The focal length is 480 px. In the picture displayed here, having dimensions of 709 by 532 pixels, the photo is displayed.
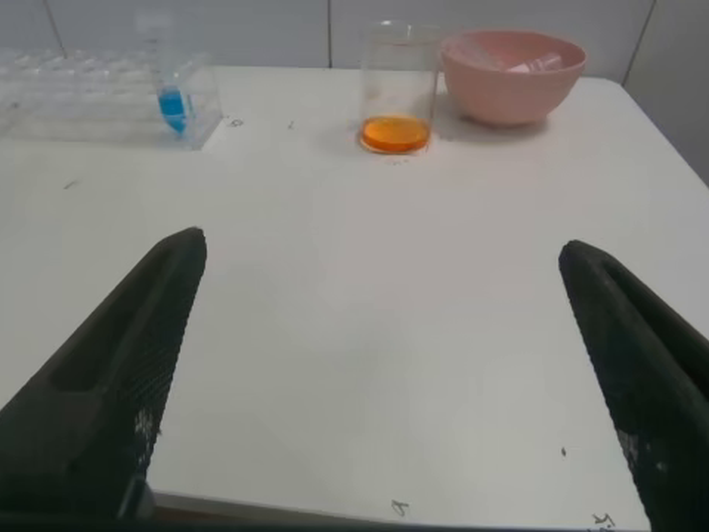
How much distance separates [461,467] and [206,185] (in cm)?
33.0

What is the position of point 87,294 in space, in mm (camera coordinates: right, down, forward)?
(-187, 20, 331)

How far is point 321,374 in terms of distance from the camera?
0.279 metres

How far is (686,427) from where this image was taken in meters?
0.076

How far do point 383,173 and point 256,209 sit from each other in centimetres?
12.6

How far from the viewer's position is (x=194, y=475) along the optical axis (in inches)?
9.15

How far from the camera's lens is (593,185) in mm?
442

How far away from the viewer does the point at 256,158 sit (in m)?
0.479

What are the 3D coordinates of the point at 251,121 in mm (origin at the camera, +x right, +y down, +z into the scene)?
(-117, -164, 546)

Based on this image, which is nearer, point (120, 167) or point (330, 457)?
point (330, 457)

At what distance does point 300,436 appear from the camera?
24.9cm

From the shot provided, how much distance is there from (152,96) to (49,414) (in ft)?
1.620

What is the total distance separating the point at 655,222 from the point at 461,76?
226 mm

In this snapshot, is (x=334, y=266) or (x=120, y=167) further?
(x=120, y=167)

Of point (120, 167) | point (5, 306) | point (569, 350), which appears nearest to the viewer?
point (569, 350)

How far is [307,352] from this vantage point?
0.292m

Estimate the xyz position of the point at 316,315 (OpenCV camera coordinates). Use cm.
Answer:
(-2.5, 3.3, 31.6)

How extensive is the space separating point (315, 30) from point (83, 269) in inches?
18.20

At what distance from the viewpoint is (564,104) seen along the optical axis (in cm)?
58.2

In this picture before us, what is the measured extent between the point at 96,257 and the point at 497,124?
423 millimetres

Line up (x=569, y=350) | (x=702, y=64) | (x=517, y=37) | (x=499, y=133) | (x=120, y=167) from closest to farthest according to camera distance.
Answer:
(x=569, y=350)
(x=120, y=167)
(x=499, y=133)
(x=517, y=37)
(x=702, y=64)

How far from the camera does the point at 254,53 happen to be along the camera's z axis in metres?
0.675

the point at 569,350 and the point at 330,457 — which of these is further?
the point at 569,350
